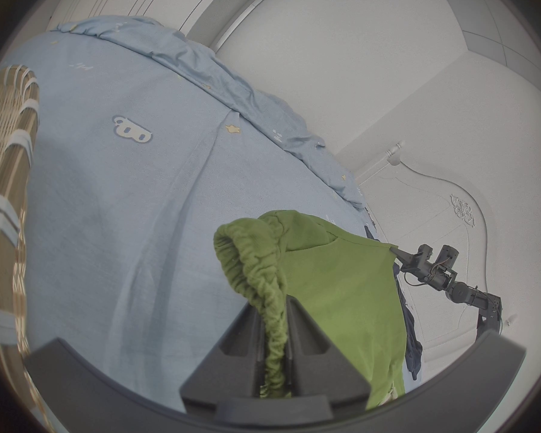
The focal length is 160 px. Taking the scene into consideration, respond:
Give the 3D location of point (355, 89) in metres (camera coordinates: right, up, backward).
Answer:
(0.774, 1.163, -1.070)

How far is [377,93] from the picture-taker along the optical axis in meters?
1.06

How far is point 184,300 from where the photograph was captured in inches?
3.49

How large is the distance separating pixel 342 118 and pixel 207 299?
1748 millimetres

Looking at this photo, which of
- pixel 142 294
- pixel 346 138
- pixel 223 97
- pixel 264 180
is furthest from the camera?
pixel 346 138

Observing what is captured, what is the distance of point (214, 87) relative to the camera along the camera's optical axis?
314 millimetres

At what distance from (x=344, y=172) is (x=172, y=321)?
0.76 metres

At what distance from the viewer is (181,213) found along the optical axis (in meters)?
0.12

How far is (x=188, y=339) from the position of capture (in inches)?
2.97

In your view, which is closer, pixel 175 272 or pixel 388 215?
pixel 175 272

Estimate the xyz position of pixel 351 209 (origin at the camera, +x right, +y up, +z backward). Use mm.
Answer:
(357, 30, -642)

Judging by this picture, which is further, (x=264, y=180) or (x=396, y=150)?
(x=396, y=150)

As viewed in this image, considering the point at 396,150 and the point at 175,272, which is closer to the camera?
the point at 175,272

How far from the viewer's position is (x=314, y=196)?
38.0 cm

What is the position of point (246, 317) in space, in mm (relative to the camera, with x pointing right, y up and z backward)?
(-12, -48, -67)

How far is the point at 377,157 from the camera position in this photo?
1.12 m

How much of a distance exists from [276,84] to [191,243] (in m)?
1.47

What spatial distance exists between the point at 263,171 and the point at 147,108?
20.3 cm

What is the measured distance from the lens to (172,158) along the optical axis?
142 millimetres

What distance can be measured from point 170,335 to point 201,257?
0.196ft

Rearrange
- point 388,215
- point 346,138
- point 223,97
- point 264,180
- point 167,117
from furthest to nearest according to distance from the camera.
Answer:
point 346,138, point 388,215, point 223,97, point 264,180, point 167,117

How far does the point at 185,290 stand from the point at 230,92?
448mm

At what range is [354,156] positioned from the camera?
4.532 ft
